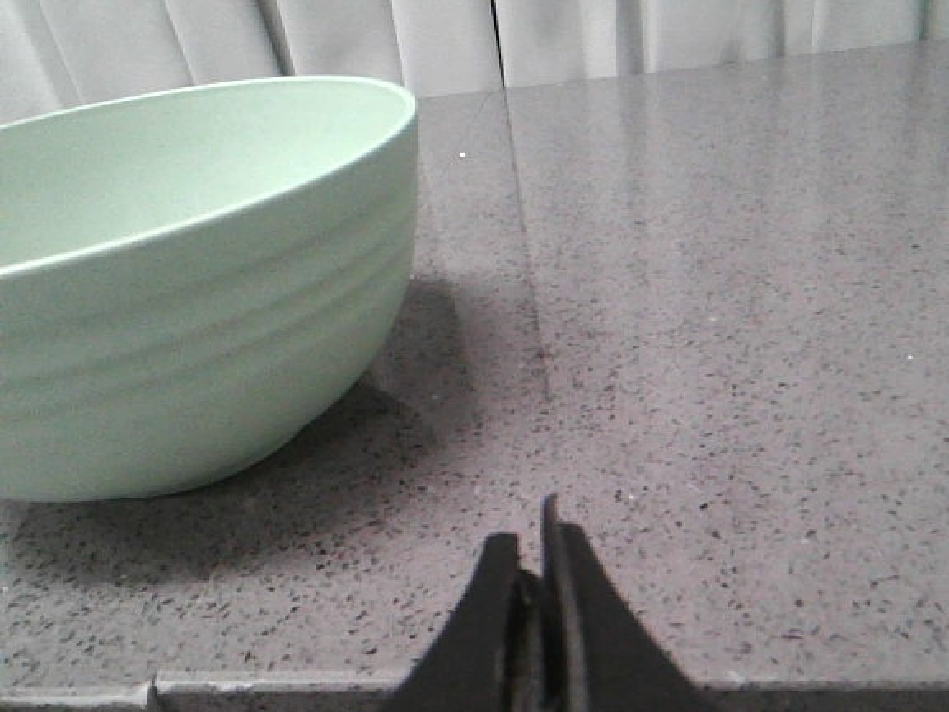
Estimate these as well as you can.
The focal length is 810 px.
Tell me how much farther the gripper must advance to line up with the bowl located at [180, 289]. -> That'd be 7.8 centimeters.
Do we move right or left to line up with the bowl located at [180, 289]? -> The answer is left.
